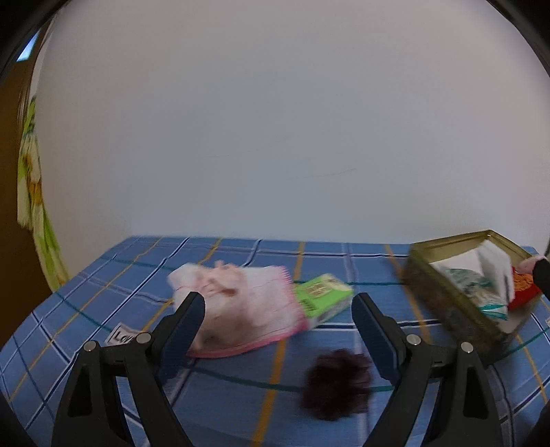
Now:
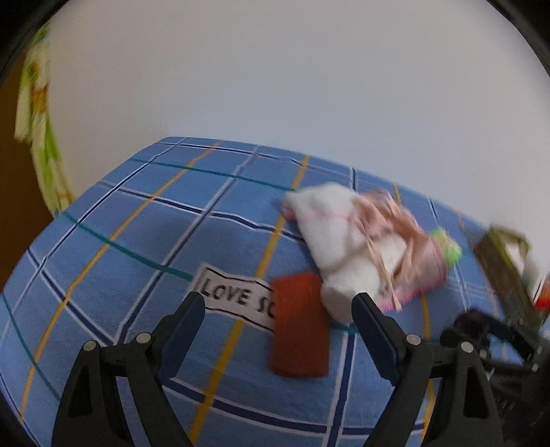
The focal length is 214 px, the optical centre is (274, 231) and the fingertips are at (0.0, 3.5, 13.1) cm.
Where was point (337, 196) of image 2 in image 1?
[184, 272]
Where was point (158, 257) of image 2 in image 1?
[100, 320]
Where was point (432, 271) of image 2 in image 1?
[283, 319]
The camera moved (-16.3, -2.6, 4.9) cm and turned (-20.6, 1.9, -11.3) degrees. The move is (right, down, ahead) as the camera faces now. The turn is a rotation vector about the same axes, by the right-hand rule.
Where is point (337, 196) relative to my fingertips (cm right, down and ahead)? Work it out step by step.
In image 1: (184, 272)
Lens distortion: too large to triangulate
Estimated depth ≈ 17.6 cm
Right of the camera ≈ 5.4 cm
Down from the camera ≈ -3.0 cm
Offset = (right, down, depth) − fingertips = (5.4, -3.0, 17.6) − (0.0, 3.5, 13.1) = (5.4, -6.5, 4.5) cm
Between the fingers? no
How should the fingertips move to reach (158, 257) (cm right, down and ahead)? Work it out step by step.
In image 1: (100, 320)
Lens distortion: too large to triangulate
Estimated depth ≈ 17.3 cm
Right of the camera ≈ -10.5 cm
Down from the camera ≈ 2.4 cm
Offset = (right, down, depth) − fingertips = (-10.5, 2.4, 17.3) − (0.0, 3.5, 13.1) = (-10.5, -1.1, 4.2) cm
Between the fingers? no
